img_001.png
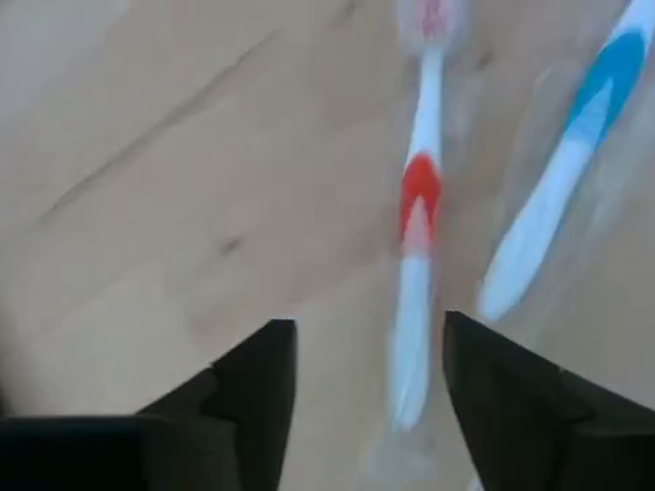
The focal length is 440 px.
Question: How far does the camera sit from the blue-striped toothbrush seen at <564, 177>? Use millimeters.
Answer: approximately 134 mm

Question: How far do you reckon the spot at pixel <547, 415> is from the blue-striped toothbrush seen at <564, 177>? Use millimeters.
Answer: approximately 93 mm

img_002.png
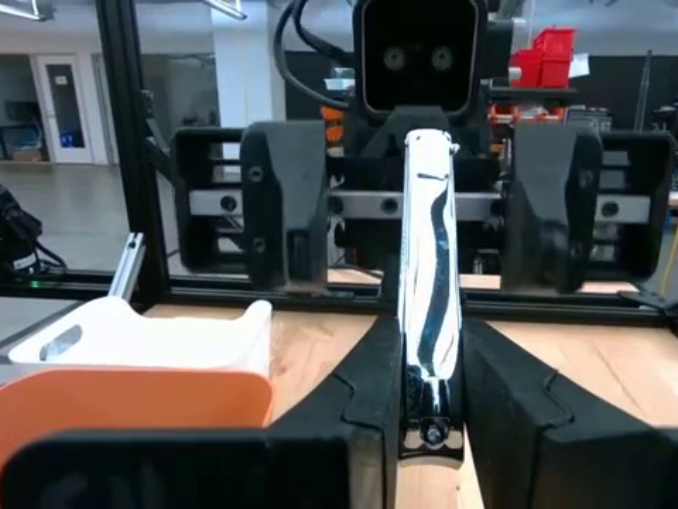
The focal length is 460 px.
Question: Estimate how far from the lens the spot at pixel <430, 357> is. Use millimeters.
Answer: approximately 92 mm

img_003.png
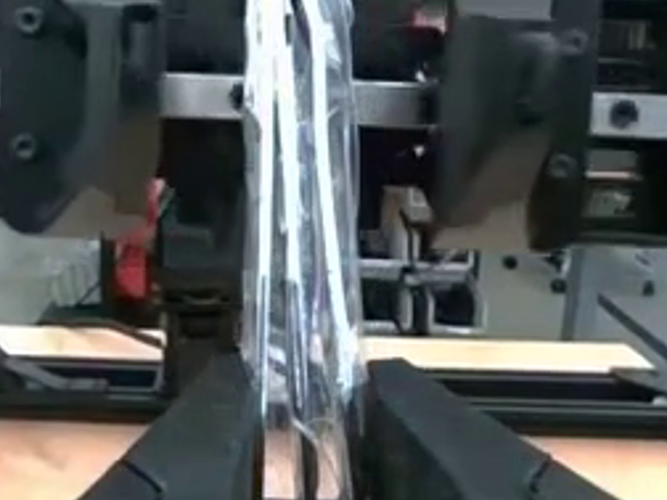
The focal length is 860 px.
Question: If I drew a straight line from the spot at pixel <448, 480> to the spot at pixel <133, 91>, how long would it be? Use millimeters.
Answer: approximately 124 mm

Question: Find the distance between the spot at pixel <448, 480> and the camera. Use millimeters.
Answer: approximately 74 mm

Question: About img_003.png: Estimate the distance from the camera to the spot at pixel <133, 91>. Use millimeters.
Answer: approximately 173 mm

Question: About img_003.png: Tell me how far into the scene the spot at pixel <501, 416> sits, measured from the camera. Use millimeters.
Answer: approximately 631 mm

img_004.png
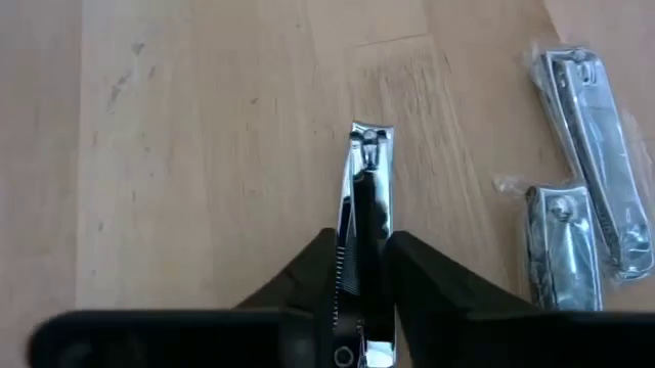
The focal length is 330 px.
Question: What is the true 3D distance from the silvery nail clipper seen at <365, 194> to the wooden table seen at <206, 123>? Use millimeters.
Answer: approximately 54 mm

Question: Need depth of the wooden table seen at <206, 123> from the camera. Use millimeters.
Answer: approximately 102 mm

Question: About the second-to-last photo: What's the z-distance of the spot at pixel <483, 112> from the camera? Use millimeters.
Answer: approximately 181 mm

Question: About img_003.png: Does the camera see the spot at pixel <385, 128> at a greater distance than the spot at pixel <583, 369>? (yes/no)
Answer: no

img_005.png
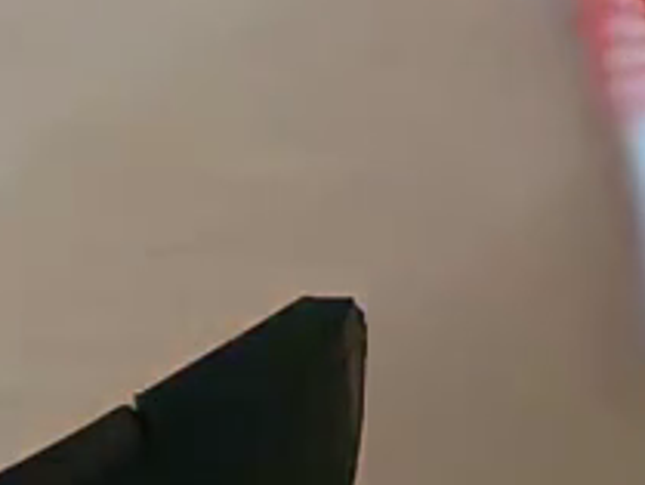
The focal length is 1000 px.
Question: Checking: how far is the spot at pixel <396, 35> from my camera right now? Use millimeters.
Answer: approximately 135 mm

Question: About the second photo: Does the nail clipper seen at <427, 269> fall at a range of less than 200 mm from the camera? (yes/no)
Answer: yes

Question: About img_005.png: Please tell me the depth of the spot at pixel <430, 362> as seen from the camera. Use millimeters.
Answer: approximately 133 mm

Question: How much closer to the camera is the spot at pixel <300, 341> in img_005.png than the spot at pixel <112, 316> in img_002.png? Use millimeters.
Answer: 421 mm

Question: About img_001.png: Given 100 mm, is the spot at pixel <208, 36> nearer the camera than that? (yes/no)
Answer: no

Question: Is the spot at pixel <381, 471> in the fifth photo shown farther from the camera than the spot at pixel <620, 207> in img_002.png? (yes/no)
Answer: no

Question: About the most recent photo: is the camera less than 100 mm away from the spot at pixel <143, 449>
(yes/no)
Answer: yes

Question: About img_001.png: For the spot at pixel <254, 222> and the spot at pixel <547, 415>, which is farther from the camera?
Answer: the spot at pixel <254, 222>

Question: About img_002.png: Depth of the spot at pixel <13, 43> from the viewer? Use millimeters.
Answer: approximately 4671 mm

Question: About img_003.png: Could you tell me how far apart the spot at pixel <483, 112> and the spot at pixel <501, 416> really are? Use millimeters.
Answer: approximately 481 mm

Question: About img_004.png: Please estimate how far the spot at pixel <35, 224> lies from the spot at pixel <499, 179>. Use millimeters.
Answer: approximately 139 mm

